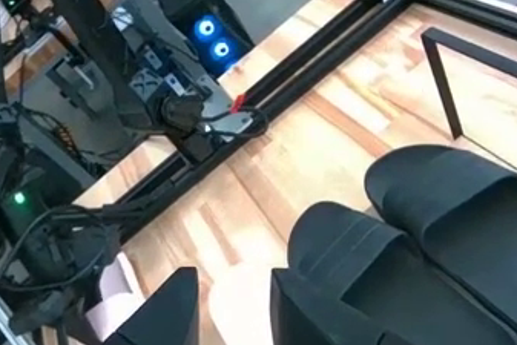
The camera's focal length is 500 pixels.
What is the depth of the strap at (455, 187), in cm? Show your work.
Physical size: about 10.1 cm
Endpoints: (383, 216), (505, 168)
Apparent size = sqrt((505 - 383)^2 + (216 - 168)^2) = 131 px
Distance from the camera = focal length * physical size / apparent size = 500 * 10.1 / 131 = 38.5 cm
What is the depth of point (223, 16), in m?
2.080
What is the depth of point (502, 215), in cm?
38.4
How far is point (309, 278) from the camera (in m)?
0.440
